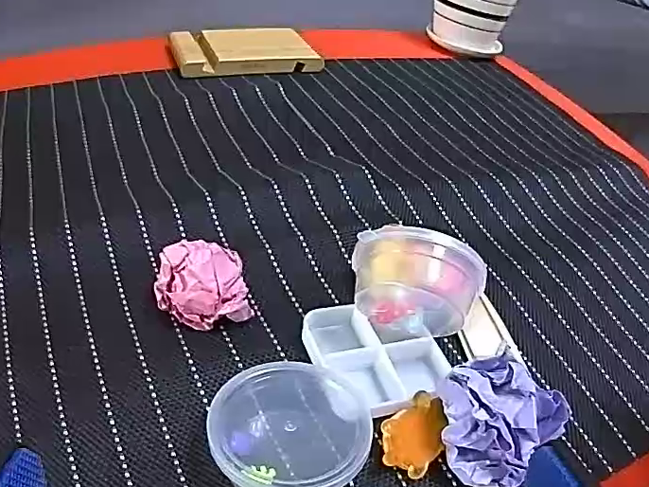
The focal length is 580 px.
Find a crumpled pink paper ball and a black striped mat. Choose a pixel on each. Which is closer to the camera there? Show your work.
Crumpled pink paper ball: at (202, 282), depth ≈ 25.2 cm
Black striped mat: at (90, 216), depth ≈ 30.6 cm
Comparison: 25.2 < 30.6
Answer: crumpled pink paper ball
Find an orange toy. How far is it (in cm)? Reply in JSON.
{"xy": [413, 435], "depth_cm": 22.0}
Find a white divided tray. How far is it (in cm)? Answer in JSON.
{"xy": [378, 357], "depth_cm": 24.9}
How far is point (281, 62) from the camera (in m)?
0.480
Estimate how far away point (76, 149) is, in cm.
36.9
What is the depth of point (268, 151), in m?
0.386
